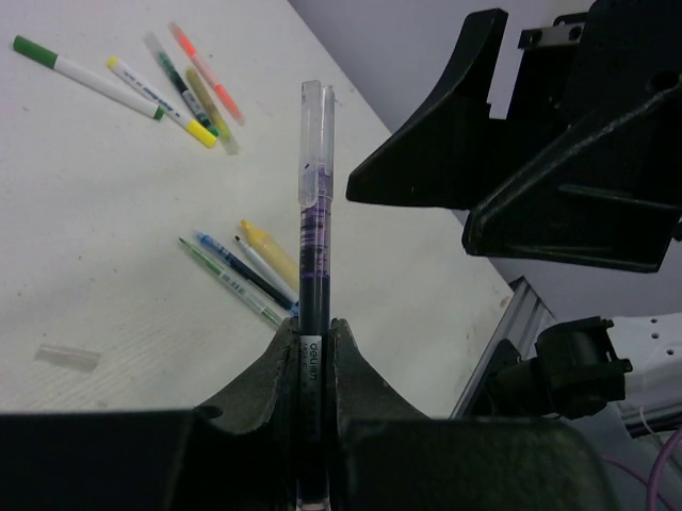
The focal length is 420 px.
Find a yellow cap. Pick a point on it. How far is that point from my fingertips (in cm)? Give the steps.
Where the fingertips would meet: pixel (324, 327), depth ≈ 14.8 cm
Yellow cap: pixel (195, 128), depth ≈ 42.0 cm
Forward = object depth - fingertip depth = 42.0 - 14.8 = 27.2 cm
Right of the fingertips ≈ -14.7 cm
Down from the fingertips ≈ -15.7 cm
Straight-line distance = √(forward² + right² + down²) = √(27.2² + (-14.7)² + (-15.7)²) = 34.7 cm
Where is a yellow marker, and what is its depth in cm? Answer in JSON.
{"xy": [226, 137], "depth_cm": 44.8}
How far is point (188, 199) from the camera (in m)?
0.379
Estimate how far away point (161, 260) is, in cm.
33.2
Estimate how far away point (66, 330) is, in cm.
26.5
